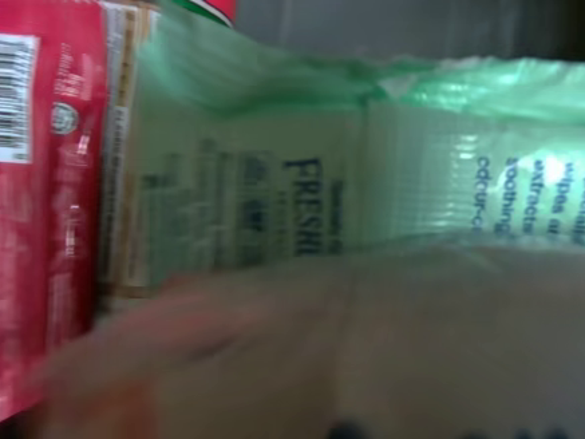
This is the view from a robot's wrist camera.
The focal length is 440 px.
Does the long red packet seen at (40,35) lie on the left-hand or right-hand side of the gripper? Left.
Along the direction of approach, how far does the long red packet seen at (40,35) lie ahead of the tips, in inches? 2.0 in or so.
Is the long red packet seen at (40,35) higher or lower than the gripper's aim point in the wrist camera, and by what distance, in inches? 2.8 in up.
